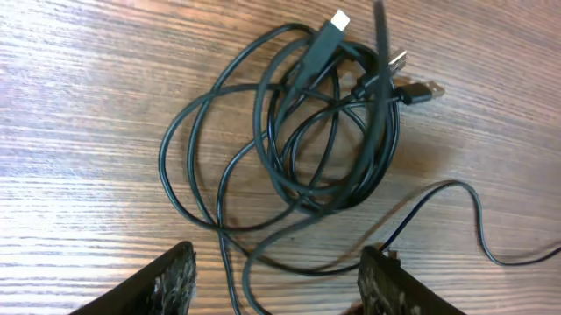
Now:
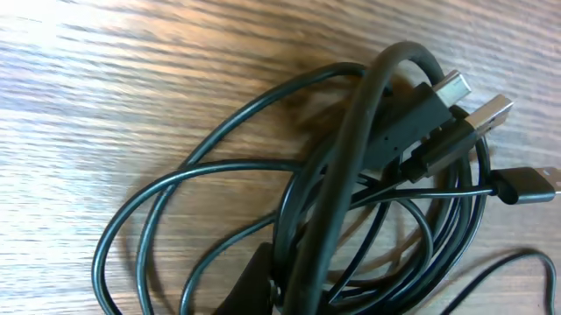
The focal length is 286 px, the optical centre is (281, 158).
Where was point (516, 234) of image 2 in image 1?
[444, 168]
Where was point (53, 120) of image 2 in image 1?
[147, 62]
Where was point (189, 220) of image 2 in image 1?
[219, 134]
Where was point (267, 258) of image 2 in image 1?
on the gripper
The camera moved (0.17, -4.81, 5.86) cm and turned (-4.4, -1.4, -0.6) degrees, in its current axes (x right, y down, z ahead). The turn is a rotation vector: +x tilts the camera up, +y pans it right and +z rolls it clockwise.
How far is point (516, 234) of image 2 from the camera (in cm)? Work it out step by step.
In image 1: (444, 168)
Lens distortion: small
With the camera's turn undone = (444, 168) rotated by (4.4, 1.4, 0.6) degrees = (453, 148)
Shift in y = 148 - 234 = -86 px
Pixels from centre = 148 - 158 = -10 px
Depth = (focal length × move down - pixels from centre × move ahead) / shift = (286 × (-4.81) - (-10) × 5.86) / (-86) = (-1375.66 - (-58.6)) / (-86) = -1317.06 / (-86) = 15.3 cm
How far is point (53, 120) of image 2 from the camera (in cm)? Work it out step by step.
In image 1: (147, 62)
Lens distortion: small
With the camera's turn undone = (147, 62) rotated by (4.4, 1.4, 0.6) degrees = (153, 37)
Shift in x = 153 - 53 = 100 px
Pixels from centre = 153 - 281 = -128 px
Depth = (focal length × move right - pixels from centre × move ahead) / shift = (286 × 0.17 - (-128) × 5.86) / 100 = (48.62 - (-750.08)) / 100 = 798.7 / 100 = 8.0 cm
